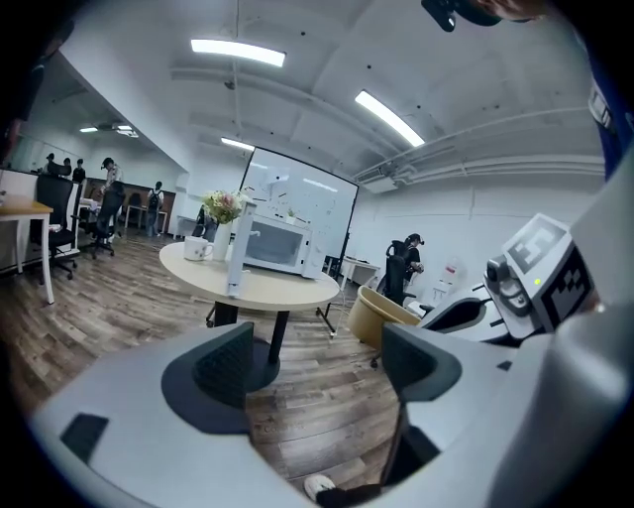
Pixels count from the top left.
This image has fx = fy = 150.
[request] what depth is the spot at (401, 220) at
Options: 3.36m | 5.28m
[reply] 3.36m
[request] How much more depth does the spot at (264, 306) have than the container at (381, 315)?
Options: 1.10m | 0.67m | 0.25m | 0.41m
[reply] 0.25m
[request] Need depth of the spot at (391, 257) from the camera.
Options: 11.87m | 5.66m | 1.29m | 2.70m
[reply] 1.29m
[request] How much larger is the depth of the spot at (390, 129) than that of the microwave at (274, 247)?
Options: 0.97m | 2.50m | 4.00m | 1.56m
[reply] 1.56m
[request] I want to know how far the spot at (336, 314) is from the camera.
Options: 2.12m | 1.06m
[reply] 2.12m
